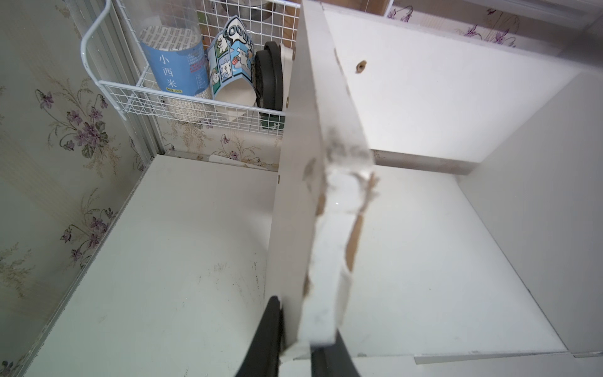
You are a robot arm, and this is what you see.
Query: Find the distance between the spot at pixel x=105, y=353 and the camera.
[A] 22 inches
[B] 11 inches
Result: B
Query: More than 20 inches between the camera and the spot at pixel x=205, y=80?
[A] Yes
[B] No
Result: B
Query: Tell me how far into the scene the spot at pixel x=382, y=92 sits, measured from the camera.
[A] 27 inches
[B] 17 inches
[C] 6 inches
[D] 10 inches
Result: C
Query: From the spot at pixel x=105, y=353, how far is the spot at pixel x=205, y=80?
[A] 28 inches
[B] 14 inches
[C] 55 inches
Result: B
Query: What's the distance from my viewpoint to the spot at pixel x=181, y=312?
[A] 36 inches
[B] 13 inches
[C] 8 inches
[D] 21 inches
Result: B
